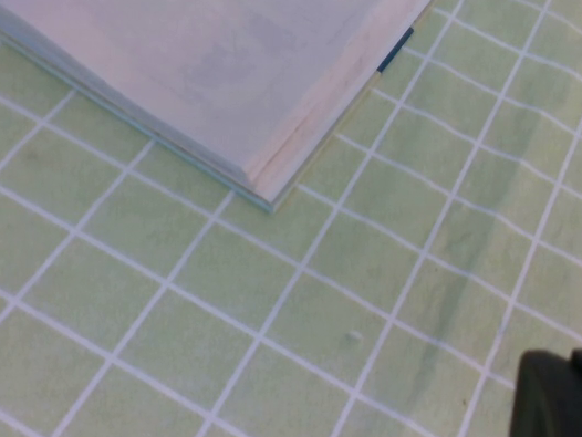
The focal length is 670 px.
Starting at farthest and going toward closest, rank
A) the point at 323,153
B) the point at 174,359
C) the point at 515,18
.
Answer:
the point at 515,18
the point at 323,153
the point at 174,359

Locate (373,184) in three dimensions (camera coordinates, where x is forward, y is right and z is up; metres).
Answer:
(0.333, 0.041, 0.017)

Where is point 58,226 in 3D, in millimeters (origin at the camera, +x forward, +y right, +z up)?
(297, -102, -3)

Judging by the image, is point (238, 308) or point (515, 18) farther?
point (515, 18)

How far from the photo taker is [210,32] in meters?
0.34

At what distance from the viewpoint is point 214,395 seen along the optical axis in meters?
0.27

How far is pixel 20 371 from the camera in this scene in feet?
0.87

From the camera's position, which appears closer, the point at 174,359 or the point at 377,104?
the point at 174,359

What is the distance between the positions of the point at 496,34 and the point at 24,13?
10.17 inches

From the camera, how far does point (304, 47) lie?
0.35 meters

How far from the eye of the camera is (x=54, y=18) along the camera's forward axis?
331mm

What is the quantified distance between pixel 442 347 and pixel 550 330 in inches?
2.14

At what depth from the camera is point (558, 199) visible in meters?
0.35

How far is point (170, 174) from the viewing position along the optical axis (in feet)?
1.04

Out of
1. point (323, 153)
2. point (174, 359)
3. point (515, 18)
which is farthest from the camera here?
point (515, 18)

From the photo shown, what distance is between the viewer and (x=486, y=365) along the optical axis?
0.30 meters

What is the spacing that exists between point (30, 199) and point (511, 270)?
0.22 metres

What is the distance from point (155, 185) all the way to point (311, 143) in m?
0.08

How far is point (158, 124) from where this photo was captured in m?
0.32

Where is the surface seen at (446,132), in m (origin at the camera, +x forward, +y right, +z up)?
(0.356, 0.082, 0.046)

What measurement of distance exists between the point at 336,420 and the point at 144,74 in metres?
0.18

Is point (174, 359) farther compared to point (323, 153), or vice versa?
point (323, 153)

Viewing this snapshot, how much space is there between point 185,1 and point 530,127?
0.20 metres
